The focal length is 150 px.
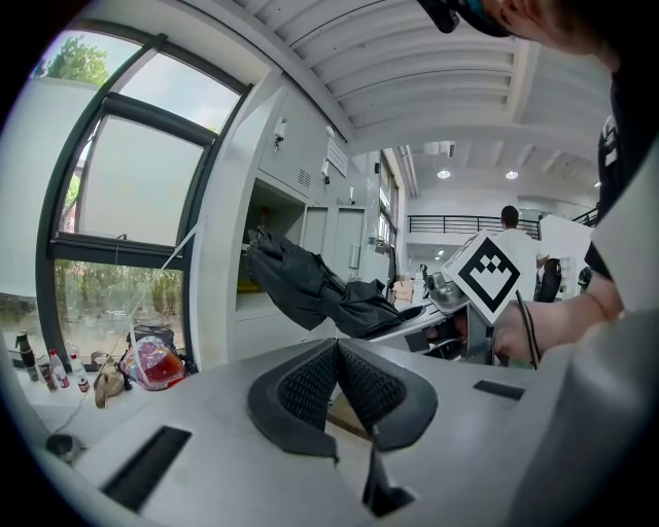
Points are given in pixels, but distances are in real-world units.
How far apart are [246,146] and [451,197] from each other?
757.0 cm

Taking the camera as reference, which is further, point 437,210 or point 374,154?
point 437,210

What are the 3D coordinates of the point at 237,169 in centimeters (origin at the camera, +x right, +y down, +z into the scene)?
(-33.2, -33.0, 45.0)

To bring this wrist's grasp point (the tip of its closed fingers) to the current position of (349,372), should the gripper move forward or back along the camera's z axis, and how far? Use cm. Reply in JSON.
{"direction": "back", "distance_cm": 2.4}

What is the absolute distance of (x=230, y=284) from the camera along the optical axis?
0.39 metres

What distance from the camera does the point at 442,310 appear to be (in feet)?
0.42

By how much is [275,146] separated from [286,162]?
7.0cm

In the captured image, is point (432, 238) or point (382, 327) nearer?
point (382, 327)

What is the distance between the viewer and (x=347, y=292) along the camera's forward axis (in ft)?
0.57

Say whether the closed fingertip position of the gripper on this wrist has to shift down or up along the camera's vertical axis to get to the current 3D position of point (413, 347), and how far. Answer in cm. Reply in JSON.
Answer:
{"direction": "down", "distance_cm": 3.0}

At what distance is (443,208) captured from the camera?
215.80 inches

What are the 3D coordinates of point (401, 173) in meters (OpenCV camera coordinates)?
(2.602, -3.347, 5.066)

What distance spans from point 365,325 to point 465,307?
10.2cm

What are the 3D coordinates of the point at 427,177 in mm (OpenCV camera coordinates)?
(4064, -3601, 5463)

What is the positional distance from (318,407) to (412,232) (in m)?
7.37

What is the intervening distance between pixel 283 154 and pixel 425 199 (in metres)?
7.23

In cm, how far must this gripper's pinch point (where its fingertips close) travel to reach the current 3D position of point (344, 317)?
5.9

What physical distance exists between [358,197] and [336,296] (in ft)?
3.31

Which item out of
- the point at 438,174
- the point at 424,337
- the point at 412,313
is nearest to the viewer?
the point at 424,337

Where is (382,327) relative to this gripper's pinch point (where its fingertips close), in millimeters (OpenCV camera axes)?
(48, 19, 49)

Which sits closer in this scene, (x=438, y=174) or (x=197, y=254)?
(x=197, y=254)

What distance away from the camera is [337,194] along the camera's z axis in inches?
31.63

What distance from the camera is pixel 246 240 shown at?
0.73 metres

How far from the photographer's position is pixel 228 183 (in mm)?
484

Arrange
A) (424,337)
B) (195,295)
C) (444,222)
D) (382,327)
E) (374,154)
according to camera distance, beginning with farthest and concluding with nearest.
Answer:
1. (444,222)
2. (374,154)
3. (195,295)
4. (382,327)
5. (424,337)

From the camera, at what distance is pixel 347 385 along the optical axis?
8.6cm

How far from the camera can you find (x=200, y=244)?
62.0 centimetres
